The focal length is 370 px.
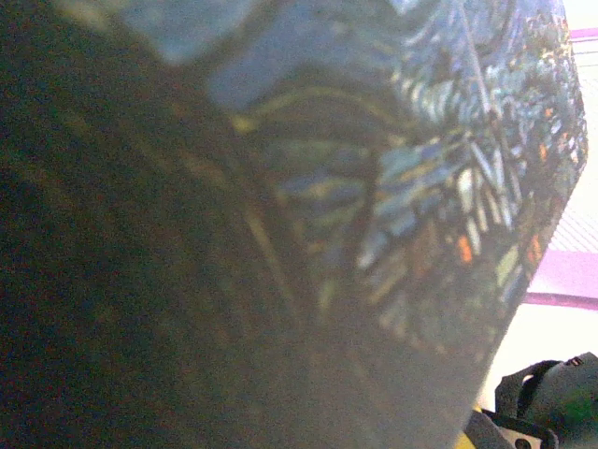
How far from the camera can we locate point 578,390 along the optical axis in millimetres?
199

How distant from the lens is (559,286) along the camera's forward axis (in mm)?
534

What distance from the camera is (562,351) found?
20.42 inches

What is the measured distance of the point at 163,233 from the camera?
2.8 centimetres

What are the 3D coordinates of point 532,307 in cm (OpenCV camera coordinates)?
(35.7, 12.2, 54.4)

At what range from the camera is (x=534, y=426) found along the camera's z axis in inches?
6.16

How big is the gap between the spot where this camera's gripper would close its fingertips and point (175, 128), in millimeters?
78

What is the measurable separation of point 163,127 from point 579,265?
0.661 meters

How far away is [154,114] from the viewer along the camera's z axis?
2.7 cm

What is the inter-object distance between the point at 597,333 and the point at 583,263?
0.098 m

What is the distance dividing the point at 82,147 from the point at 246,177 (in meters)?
0.012

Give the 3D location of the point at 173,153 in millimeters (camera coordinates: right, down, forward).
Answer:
(-9, -6, 28)

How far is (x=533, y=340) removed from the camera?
534 millimetres

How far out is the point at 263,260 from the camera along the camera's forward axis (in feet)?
0.102

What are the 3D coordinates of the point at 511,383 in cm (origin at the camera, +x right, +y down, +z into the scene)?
(13.3, 9.7, 22.2)

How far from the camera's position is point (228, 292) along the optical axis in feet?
0.098

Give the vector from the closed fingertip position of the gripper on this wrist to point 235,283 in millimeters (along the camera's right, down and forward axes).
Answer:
(-6, -30, -63)

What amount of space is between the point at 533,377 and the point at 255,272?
25.5cm
